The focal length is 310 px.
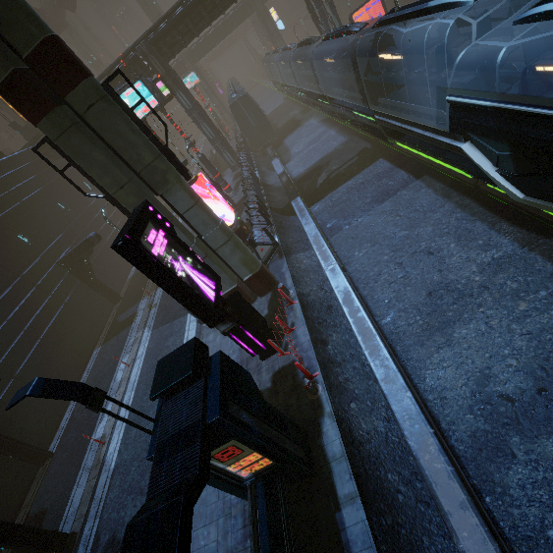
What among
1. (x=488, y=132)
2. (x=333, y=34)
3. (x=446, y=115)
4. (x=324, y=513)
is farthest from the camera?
(x=333, y=34)

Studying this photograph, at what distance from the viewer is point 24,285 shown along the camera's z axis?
1968 cm

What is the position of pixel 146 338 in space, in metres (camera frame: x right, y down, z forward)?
(-7.12, 3.41, 17.70)

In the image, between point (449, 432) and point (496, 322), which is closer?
point (449, 432)

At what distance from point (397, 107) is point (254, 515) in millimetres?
15498

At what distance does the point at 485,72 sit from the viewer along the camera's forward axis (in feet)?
25.3

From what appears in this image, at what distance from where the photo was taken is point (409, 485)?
6.86 meters

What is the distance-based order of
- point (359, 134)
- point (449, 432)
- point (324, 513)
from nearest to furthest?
point (324, 513)
point (449, 432)
point (359, 134)

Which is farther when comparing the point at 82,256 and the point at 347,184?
the point at 82,256

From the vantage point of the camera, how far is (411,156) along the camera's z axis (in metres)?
16.0

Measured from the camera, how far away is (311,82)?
2678 cm

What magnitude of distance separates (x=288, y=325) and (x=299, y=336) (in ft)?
2.69

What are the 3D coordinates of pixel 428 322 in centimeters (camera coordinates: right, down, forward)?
(463, 139, 934)

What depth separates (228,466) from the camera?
676 cm

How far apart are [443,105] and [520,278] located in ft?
21.1

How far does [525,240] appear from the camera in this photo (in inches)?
362

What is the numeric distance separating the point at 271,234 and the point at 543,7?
12502 mm

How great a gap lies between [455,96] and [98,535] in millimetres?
16646

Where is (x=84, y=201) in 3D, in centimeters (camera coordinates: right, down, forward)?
(-1760, -691, 2971)

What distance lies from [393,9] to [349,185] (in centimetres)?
831

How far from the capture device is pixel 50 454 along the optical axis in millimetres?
15121

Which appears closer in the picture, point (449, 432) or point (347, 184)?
point (449, 432)

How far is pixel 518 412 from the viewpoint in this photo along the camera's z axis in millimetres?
6675
